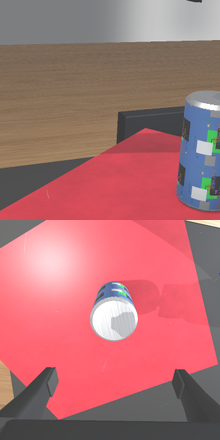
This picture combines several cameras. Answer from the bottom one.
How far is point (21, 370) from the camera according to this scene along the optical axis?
16.35 inches

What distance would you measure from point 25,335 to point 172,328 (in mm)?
330

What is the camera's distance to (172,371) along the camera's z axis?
0.411 m

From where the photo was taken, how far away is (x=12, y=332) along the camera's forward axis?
1.204 ft

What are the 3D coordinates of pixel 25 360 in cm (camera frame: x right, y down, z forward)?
(-20.5, 7.3, 40.1)

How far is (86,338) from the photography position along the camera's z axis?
0.371 meters

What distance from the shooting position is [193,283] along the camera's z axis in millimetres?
312

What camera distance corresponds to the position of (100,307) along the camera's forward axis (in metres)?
0.211

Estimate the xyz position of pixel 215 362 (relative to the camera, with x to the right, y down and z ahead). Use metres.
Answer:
(0.268, 0.081, 0.397)

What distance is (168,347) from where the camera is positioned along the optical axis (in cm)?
37.9

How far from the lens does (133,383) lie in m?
0.431

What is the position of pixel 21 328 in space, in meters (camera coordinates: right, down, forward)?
(-0.195, -0.004, 0.362)

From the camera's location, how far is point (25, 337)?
0.373 m
